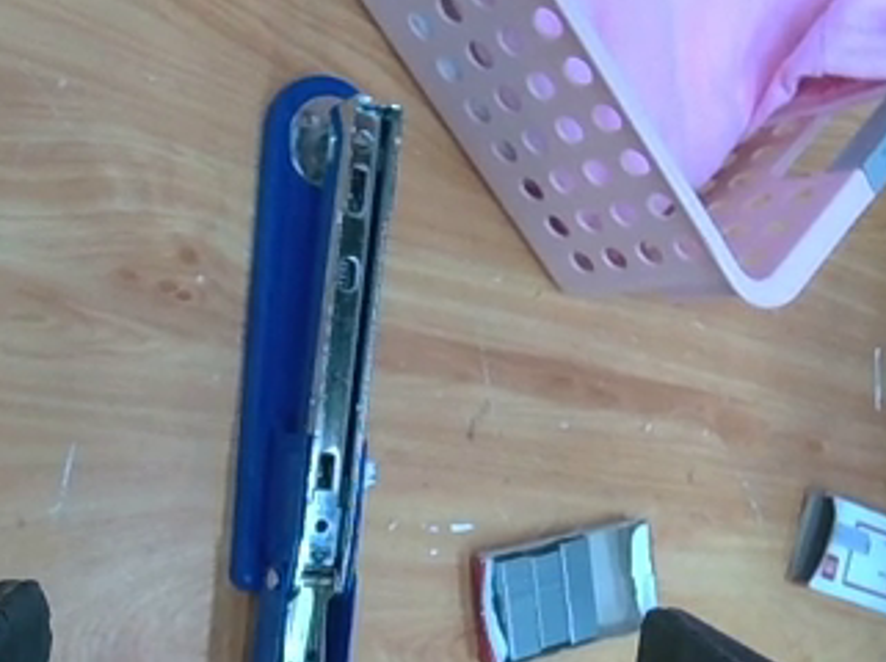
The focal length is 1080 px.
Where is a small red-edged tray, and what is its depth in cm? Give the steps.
Location: (564, 591)
Edge pixels: (552, 536), (579, 646)
Span in the image = √((579 - 552)² + (646 - 536)²) = 113 px
Physical span ≈ 4.0 cm
Distance = focal length · physical span / span in the image = 1080 · 4.0 / 113 = 38.2 cm
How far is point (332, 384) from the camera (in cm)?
30.2
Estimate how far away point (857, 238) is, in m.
0.446
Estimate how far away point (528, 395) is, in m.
0.369
